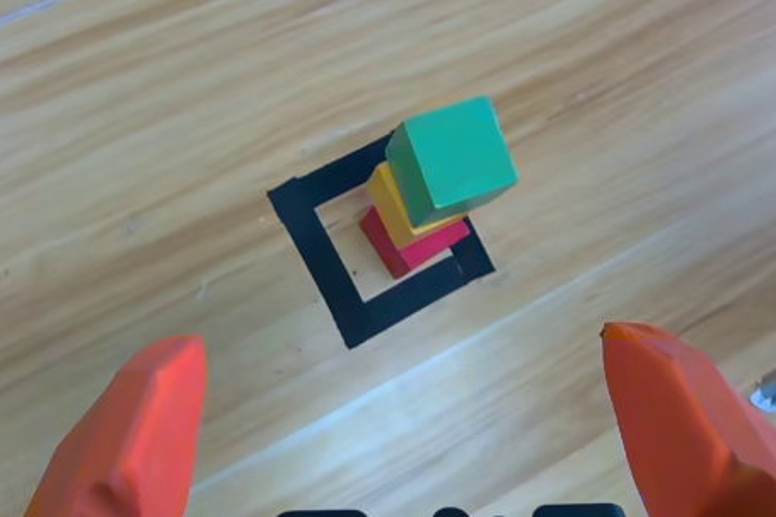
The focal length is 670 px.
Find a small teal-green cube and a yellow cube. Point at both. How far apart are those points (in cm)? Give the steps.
Small teal-green cube: pixel (452, 162), depth ≈ 28.2 cm
Yellow cube: pixel (384, 191), depth ≈ 33.0 cm
Offset in the image plane ≈ 2.7 cm
Depth offset = 33.0 - 28.2 = 4.8 cm
Straight-line distance = √(offset in the image plane² + depth offset²) = √(2.7² + 4.8²) = 5.5 cm
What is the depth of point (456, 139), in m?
0.283
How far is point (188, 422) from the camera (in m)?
0.120
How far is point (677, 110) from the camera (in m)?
0.436
